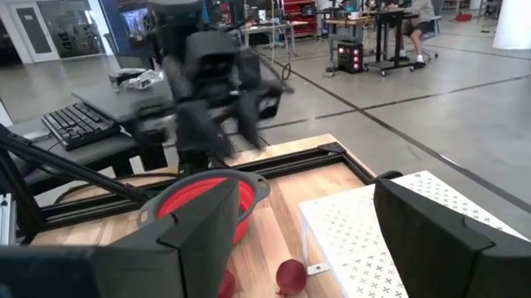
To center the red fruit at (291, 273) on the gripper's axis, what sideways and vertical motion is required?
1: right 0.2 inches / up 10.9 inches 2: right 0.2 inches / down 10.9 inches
2
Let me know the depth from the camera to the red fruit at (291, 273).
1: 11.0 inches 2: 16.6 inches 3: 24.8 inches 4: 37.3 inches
2
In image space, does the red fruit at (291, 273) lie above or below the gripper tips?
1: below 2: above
1
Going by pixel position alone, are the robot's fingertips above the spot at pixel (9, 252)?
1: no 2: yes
2
